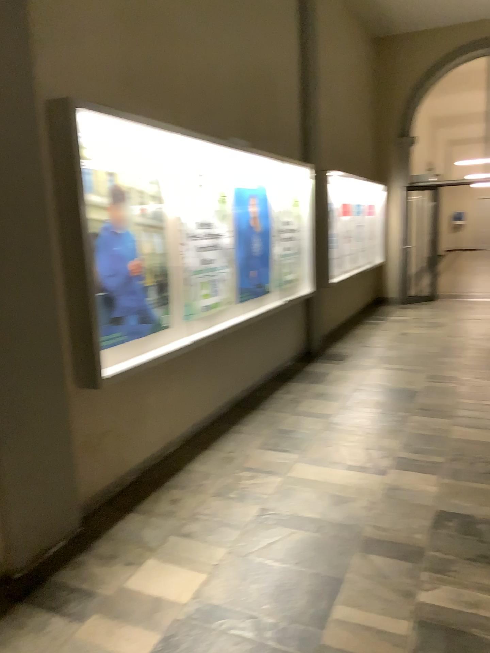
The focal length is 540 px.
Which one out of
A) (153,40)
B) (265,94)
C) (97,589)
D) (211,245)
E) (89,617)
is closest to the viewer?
(89,617)

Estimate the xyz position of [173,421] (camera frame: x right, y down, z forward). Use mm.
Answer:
(-495, 715, 3807)

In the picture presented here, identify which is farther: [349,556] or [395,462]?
[395,462]

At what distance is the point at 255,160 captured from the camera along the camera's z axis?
471 centimetres

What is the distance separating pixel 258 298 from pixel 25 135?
2.88 meters

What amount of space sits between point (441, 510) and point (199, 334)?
6.52ft

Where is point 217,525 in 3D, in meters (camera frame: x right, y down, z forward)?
(-0.14, 1.09, 2.87)

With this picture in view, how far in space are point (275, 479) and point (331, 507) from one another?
0.46 meters

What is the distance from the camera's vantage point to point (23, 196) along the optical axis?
2412 millimetres

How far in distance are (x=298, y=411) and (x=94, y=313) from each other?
2.25 m

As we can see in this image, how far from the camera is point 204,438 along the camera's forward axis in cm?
407

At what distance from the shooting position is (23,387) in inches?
96.8

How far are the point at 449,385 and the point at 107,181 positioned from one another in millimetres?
3551

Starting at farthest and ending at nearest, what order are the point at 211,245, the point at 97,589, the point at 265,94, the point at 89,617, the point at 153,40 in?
the point at 265,94 > the point at 211,245 > the point at 153,40 > the point at 97,589 > the point at 89,617

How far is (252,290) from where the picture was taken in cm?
489

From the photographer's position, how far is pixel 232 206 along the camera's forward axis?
442 centimetres

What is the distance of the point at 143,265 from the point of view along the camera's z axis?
333 centimetres

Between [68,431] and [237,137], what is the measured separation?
9.37ft

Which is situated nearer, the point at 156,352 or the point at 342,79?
the point at 342,79

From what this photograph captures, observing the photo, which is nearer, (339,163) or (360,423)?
(339,163)

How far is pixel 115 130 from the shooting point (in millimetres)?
2984

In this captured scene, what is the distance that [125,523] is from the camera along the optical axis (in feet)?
9.59

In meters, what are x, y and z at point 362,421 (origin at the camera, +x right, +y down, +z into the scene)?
(0.93, 0.80, 4.27)
